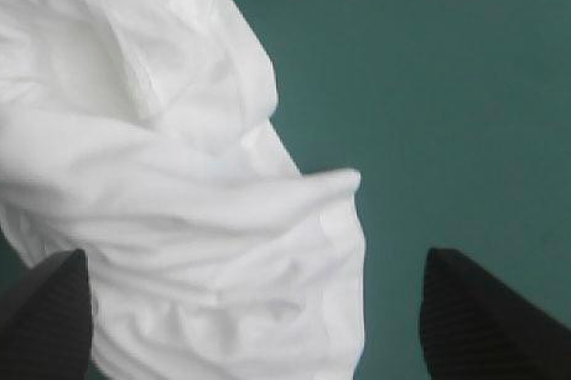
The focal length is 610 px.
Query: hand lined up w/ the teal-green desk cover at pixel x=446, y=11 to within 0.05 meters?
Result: no
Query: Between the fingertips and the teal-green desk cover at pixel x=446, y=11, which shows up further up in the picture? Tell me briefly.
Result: In the picture, the teal-green desk cover at pixel x=446, y=11 appears further up.
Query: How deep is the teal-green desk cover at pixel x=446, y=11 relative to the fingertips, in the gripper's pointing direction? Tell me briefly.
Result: 0.254 meters or so.
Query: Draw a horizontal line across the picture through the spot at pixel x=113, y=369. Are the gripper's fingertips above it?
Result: Yes.
